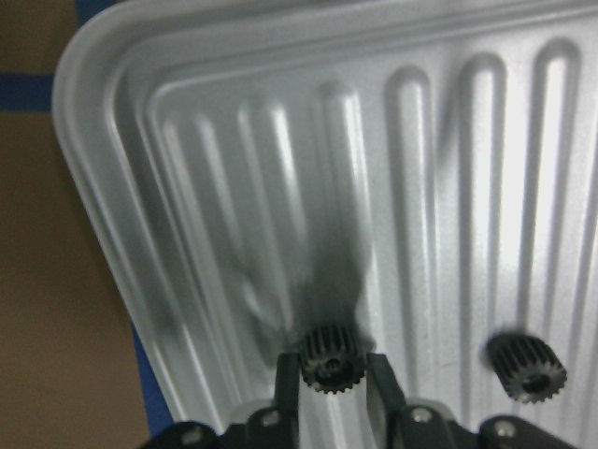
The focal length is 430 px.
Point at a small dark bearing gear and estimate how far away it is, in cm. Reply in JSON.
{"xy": [329, 354], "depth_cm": 14.0}
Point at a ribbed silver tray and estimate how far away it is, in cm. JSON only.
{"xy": [188, 188], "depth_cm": 12.6}
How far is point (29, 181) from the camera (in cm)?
12.5
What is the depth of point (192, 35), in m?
0.108
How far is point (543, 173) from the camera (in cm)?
12.9
